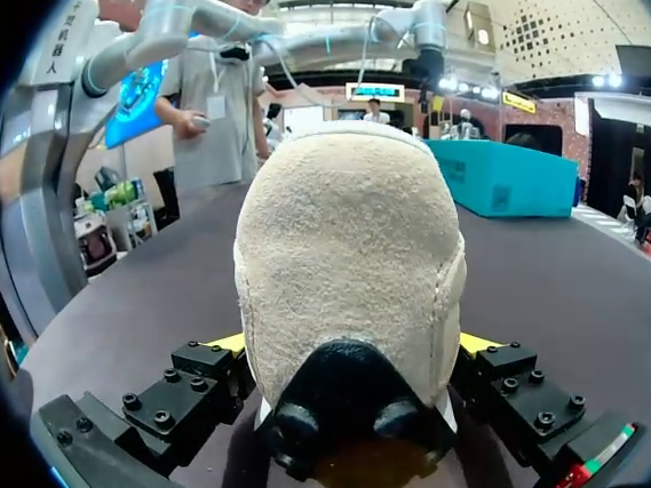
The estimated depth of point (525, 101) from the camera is 3498 mm.
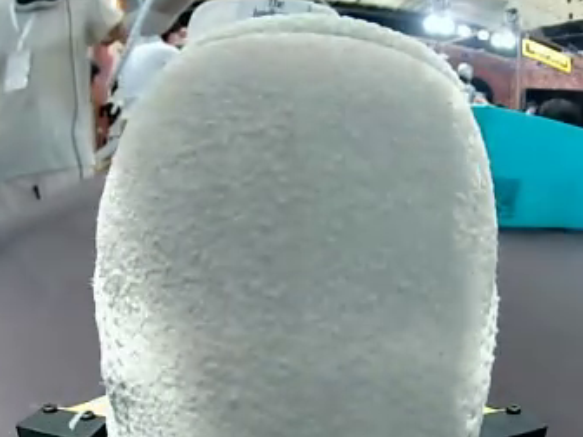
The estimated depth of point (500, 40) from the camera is 5111 mm.
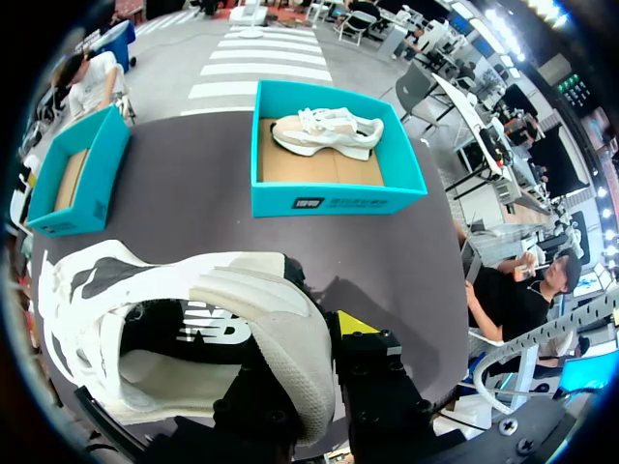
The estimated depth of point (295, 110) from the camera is 472 mm.
